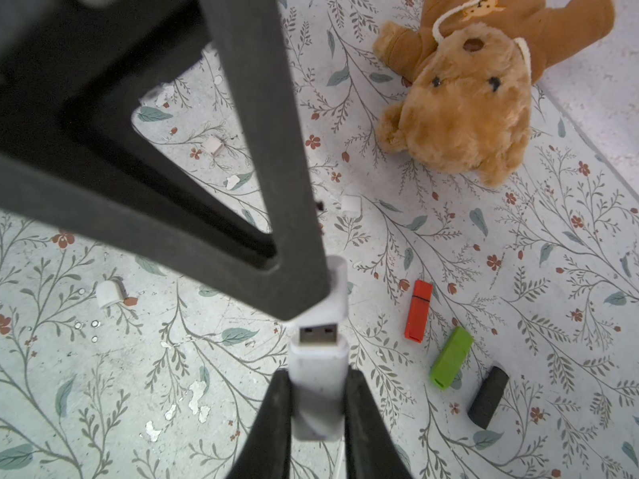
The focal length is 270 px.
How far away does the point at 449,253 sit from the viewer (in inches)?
11.56

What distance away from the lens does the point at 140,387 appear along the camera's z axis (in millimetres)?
223

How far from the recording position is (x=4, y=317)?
0.218 meters

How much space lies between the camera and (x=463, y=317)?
280 millimetres

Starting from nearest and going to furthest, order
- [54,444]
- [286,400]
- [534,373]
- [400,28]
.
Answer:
1. [286,400]
2. [54,444]
3. [534,373]
4. [400,28]

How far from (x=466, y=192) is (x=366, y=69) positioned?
187 mm

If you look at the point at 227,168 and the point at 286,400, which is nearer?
the point at 286,400

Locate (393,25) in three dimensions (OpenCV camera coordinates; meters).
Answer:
(0.086, -0.232, 0.308)

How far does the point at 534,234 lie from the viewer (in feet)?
1.039

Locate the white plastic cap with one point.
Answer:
(338, 286)

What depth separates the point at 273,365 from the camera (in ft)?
0.795

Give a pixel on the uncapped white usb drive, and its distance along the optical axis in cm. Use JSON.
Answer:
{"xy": [318, 393], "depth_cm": 8.9}

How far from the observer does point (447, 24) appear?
0.899 feet

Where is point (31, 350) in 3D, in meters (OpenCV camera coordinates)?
(-0.234, 0.084, 0.216)

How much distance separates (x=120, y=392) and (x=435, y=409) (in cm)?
27.6

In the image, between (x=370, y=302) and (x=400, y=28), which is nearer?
(x=370, y=302)

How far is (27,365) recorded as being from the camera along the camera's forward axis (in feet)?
0.701

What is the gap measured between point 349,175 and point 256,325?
17.4cm

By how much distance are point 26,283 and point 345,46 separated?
0.399 m
